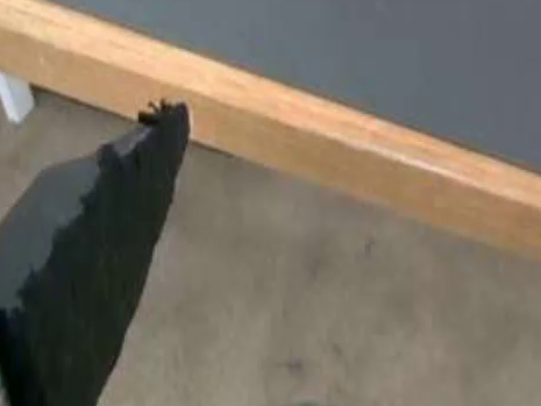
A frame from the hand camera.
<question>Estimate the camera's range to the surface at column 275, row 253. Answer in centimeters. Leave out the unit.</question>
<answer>117.6</answer>
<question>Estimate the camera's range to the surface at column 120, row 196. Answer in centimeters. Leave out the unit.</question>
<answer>10.4</answer>
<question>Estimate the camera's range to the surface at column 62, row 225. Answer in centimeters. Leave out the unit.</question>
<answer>9.0</answer>
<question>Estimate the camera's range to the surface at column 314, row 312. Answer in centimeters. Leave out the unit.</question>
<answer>110.6</answer>
